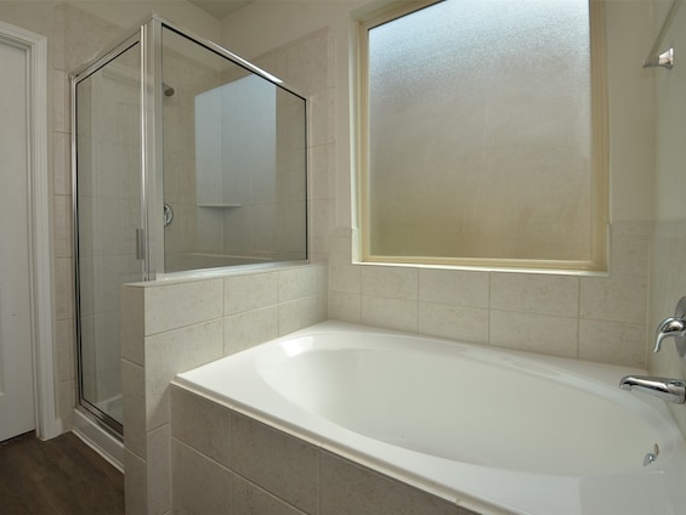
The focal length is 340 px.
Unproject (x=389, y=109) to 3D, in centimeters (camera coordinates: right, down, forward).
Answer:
(24, -79, 185)

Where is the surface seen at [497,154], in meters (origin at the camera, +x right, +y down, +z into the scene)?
(0.70, -0.47, 1.59)

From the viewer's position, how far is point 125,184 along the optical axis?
143cm

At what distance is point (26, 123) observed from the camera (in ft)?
5.22

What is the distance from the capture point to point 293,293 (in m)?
1.68

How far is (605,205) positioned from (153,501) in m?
1.95

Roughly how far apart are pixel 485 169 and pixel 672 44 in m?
0.70

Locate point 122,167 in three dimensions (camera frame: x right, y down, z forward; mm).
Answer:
(-974, -398, 1462)

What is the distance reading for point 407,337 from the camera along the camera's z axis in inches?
63.2

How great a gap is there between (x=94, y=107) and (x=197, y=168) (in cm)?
62

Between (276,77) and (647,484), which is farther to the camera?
(276,77)

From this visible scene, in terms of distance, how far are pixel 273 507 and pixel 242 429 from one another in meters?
0.21

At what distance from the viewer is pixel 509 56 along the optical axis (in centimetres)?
156

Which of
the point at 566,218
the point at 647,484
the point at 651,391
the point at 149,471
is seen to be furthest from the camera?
the point at 566,218

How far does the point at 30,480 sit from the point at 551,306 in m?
2.25

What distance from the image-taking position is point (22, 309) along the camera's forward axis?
161 centimetres

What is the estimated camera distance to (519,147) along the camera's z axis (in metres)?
1.54

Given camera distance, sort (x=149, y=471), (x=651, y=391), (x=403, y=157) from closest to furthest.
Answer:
(x=651, y=391) < (x=149, y=471) < (x=403, y=157)

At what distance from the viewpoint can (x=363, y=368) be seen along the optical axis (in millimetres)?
1533

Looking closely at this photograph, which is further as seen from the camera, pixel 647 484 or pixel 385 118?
pixel 385 118

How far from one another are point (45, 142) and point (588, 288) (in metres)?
2.50

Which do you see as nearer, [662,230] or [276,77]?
[662,230]

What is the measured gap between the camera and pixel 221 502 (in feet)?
3.29
